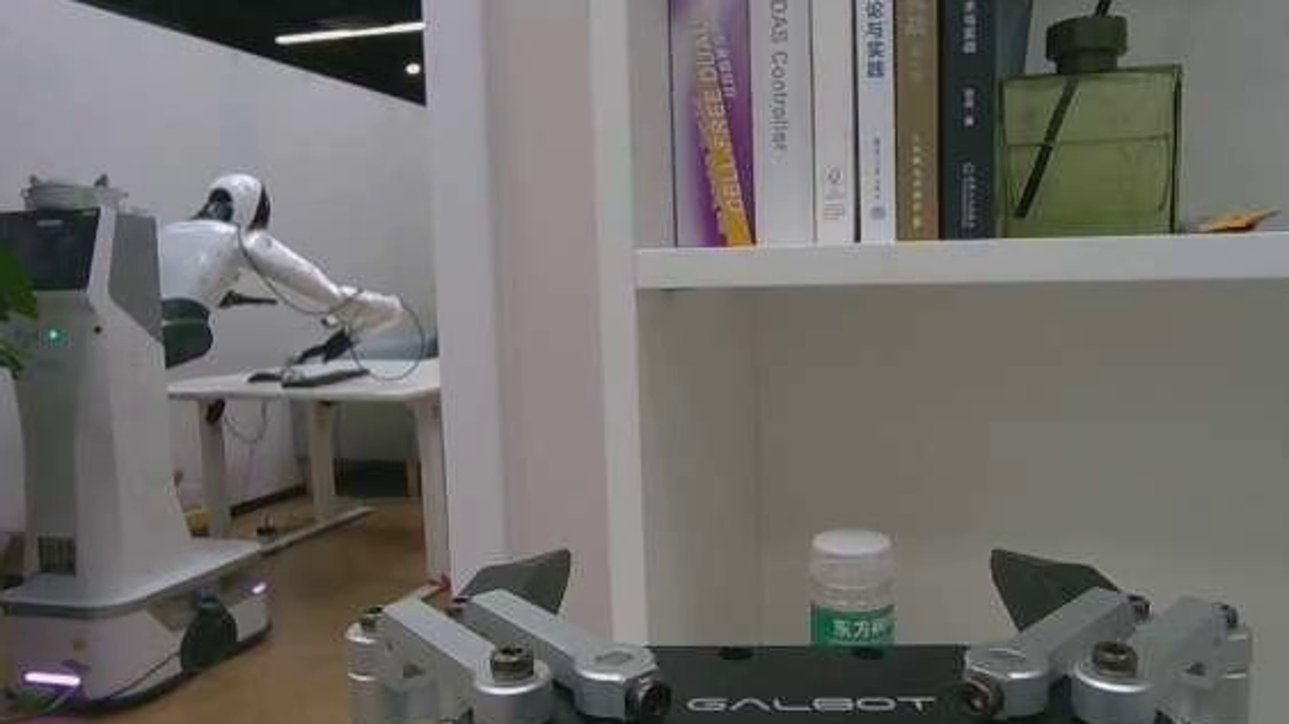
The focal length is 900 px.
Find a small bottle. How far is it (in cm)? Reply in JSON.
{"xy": [852, 583], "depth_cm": 41.8}
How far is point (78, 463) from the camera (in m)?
2.191
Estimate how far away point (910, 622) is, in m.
0.633
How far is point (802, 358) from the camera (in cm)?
63.2
